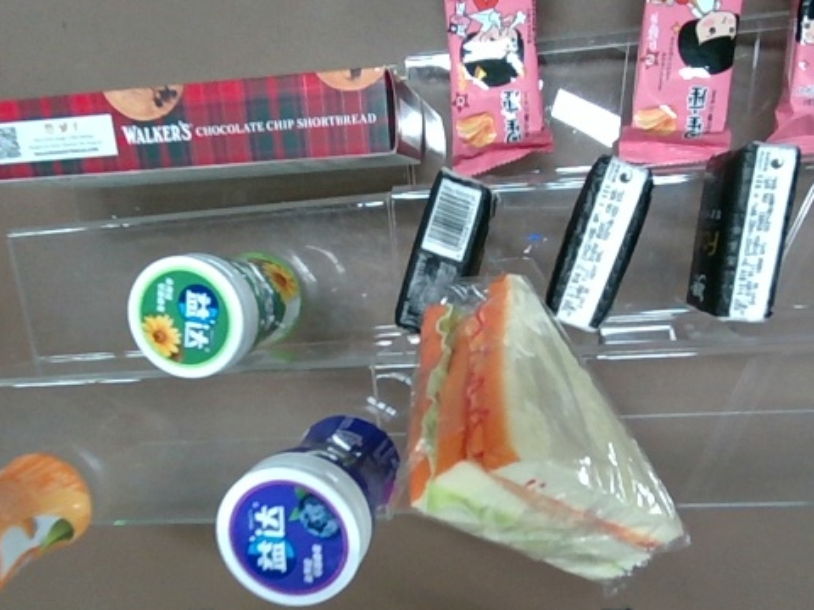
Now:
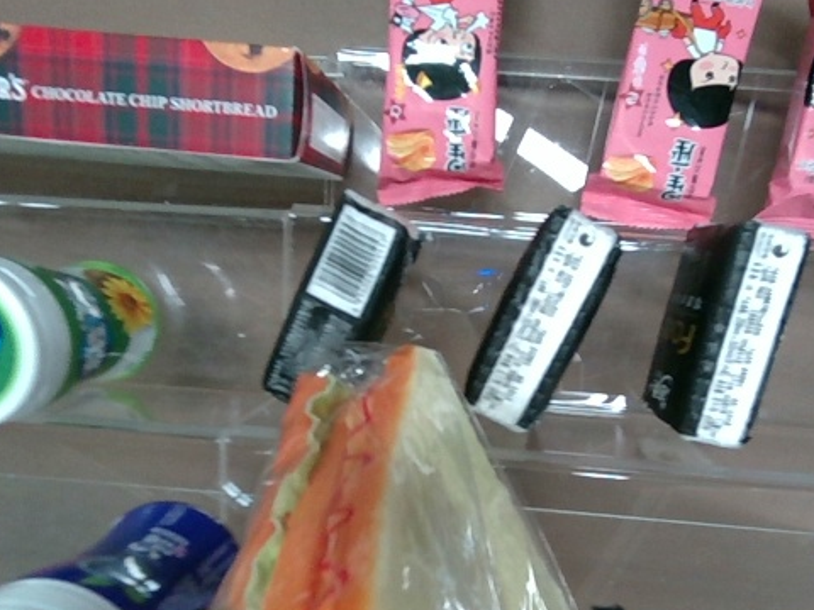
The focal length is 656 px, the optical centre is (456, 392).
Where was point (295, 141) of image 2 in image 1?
[392, 137]
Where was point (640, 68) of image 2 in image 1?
[653, 34]
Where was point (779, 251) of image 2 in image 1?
[776, 164]
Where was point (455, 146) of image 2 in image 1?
[511, 122]
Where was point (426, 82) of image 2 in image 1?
[482, 74]
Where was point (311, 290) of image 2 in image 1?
[424, 246]
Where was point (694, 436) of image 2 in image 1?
[727, 316]
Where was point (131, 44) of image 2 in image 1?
[264, 84]
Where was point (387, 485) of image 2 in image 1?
[509, 358]
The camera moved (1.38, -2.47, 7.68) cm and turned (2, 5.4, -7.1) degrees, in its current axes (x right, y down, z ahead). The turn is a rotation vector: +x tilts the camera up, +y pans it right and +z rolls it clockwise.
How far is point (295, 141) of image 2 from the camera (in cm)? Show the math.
Match in image 1: (392, 137)
Lens distortion: small
Corrected for the turn = (392, 137) rotated by (-2, -5.4, 7.1) degrees = (361, 151)
Parallax in x = 361 - 295 = 66 px
Pixels from centre = 361 - 456 = -95 px
Depth = (focal length × move right - pixels from centre × move ahead) / parallax = (656 × 1.38 - (-95) × 7.68) / 66 = (905.28 - (-729.6)) / 66 = 1634.88 / 66 = 24.8 cm
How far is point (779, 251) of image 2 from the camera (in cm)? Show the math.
Match in image 1: (776, 164)
Lens distortion: small
Corrected for the turn = (776, 164) rotated by (-2, -5.4, 7.1) degrees = (723, 233)
Parallax in x = 723 - 779 = -56 px
Pixels from centre = 723 - 456 = 267 px
Depth = (focal length × move right - pixels from centre × move ahead) / parallax = (656 × 1.38 - 267 × 7.68) / (-56) = (905.28 - 2050.56) / (-56) = -1145.28 / (-56) = 20.5 cm
